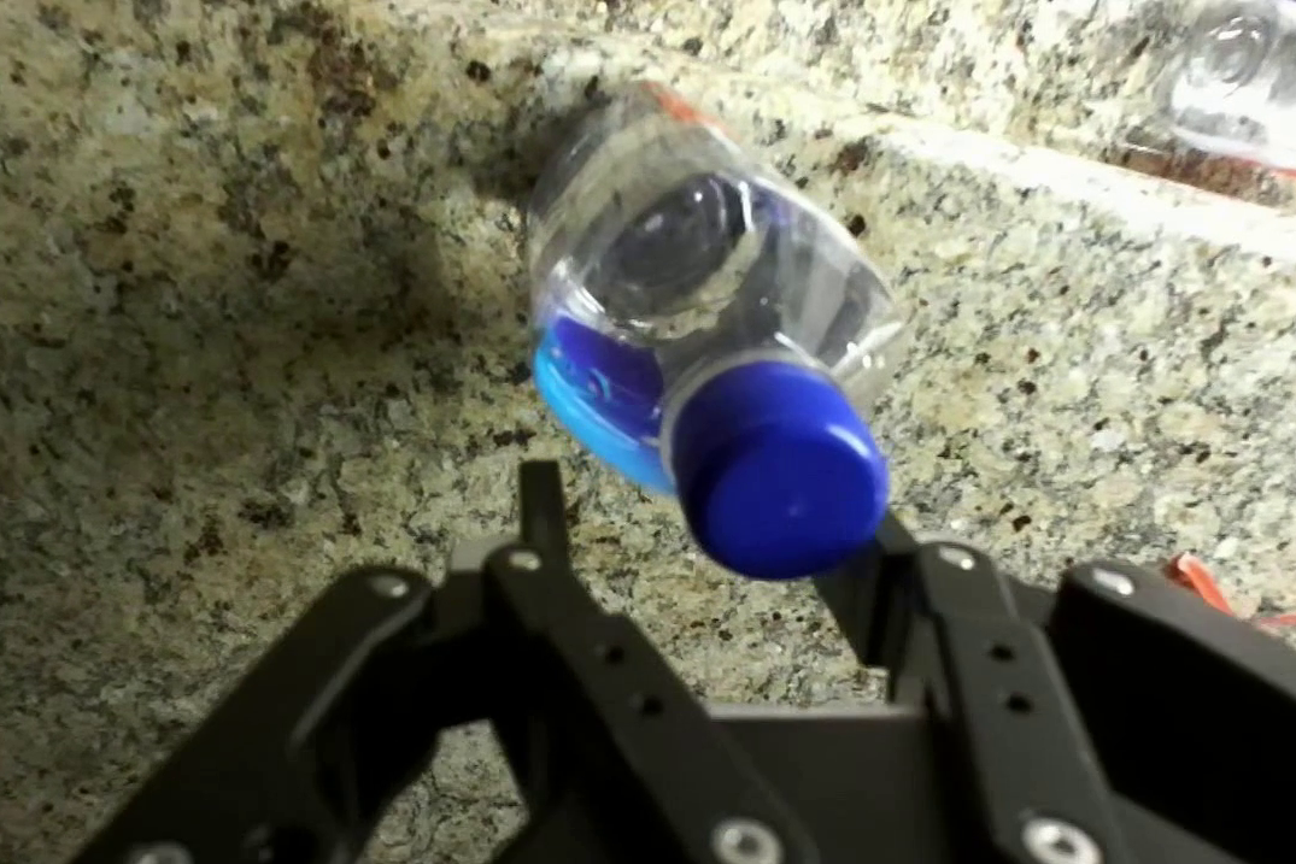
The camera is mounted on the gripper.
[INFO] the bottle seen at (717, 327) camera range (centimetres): 15.7
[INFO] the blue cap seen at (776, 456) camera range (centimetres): 12.3
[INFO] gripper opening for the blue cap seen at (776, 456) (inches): 1.1
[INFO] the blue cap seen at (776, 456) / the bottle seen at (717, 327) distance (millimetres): 40
